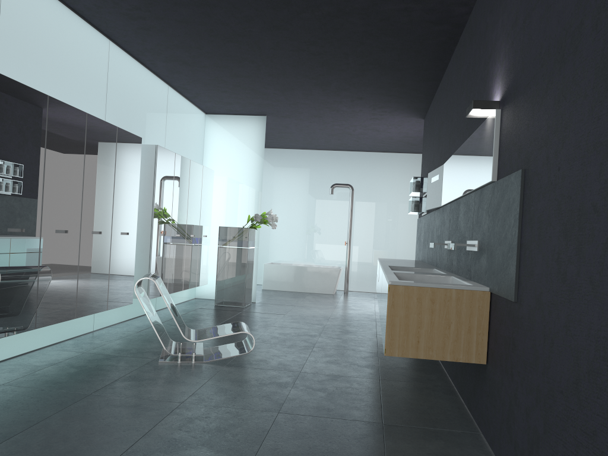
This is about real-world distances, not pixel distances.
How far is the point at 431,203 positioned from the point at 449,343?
11.9ft

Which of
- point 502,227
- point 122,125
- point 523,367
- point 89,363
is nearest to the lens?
point 523,367

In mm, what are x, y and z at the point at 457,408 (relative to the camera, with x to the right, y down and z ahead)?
(1298, 1432, 4451)

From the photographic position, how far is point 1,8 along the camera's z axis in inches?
191

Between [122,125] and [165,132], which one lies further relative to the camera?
[165,132]

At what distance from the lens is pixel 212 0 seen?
18.1 ft

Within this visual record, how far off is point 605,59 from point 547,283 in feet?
3.58

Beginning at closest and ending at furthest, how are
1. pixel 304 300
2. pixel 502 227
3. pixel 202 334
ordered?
1. pixel 502 227
2. pixel 202 334
3. pixel 304 300

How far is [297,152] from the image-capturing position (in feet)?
47.2

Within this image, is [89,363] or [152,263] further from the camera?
[152,263]

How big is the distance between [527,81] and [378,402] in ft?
9.12

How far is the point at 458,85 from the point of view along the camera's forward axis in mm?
6018

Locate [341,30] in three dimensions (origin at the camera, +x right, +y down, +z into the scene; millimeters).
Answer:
(429, -2417, 6090)

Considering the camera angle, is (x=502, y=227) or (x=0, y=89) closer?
(x=502, y=227)

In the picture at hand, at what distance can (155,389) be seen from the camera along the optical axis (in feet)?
14.8

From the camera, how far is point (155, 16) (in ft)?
19.7

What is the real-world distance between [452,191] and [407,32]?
6.28ft

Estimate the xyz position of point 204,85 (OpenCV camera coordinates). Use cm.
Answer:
(-164, -254, 868)

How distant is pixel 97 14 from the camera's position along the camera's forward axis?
19.8 ft

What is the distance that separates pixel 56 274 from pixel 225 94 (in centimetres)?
501

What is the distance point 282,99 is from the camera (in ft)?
30.5

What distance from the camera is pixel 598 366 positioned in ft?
6.62

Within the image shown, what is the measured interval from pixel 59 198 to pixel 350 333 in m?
4.39
